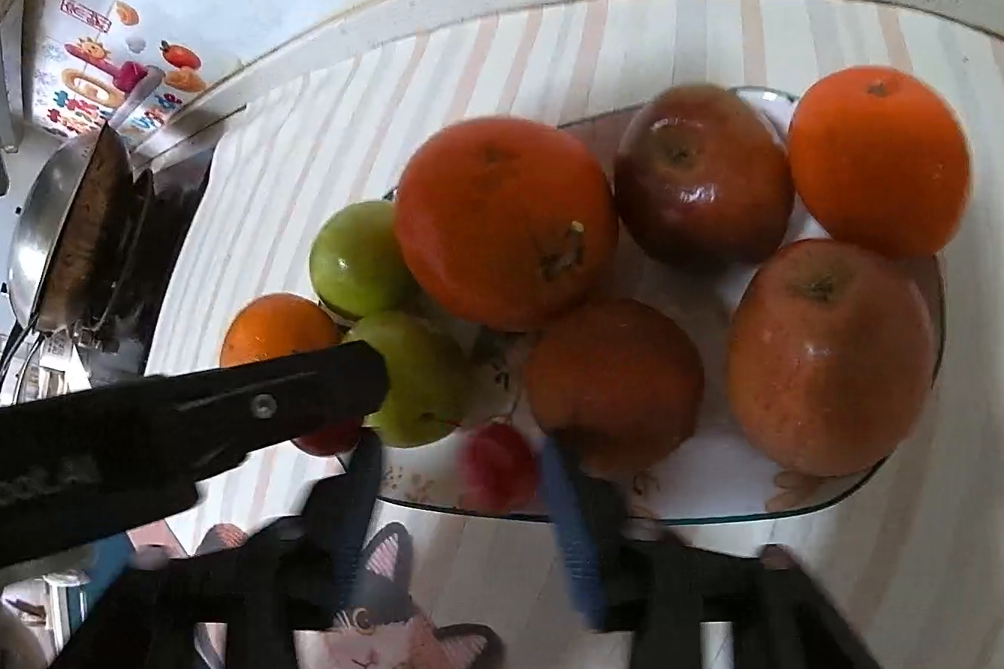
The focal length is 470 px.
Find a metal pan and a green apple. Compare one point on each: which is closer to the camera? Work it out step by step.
Metal pan: pixel (67, 233), depth: about 37.1 cm
Green apple: pixel (423, 391), depth: about 16.8 cm
Depths: 16.8 < 37.1
Answer: green apple
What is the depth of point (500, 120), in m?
0.143
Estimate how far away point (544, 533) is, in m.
0.174
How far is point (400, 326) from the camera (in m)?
0.176
